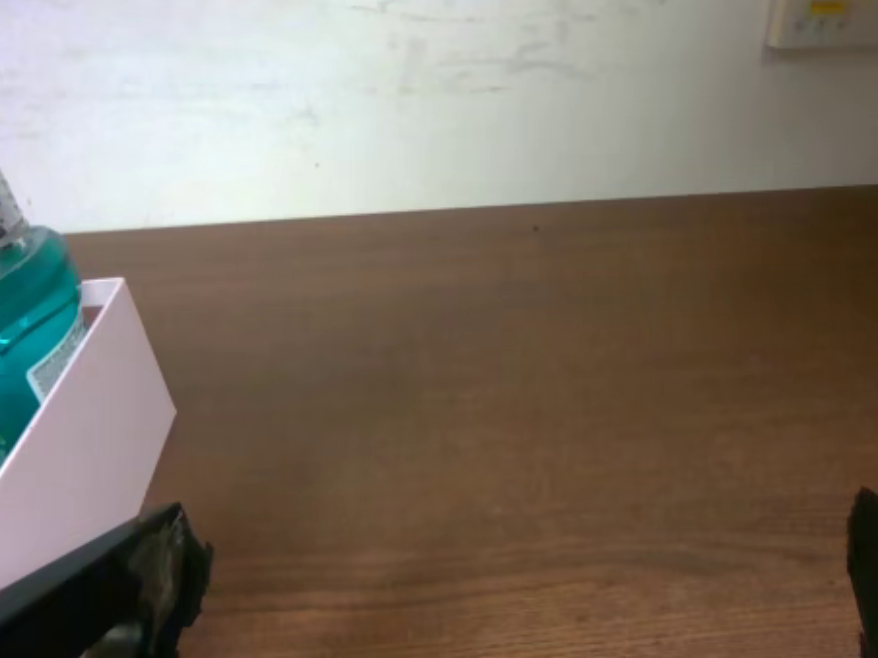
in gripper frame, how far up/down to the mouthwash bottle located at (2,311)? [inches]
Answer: down: 1.2in
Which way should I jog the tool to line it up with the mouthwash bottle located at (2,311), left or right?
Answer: left
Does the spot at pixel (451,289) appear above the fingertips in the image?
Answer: yes
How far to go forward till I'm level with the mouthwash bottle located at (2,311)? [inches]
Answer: around 5.7in
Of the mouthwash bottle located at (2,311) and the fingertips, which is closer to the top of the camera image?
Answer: the mouthwash bottle located at (2,311)
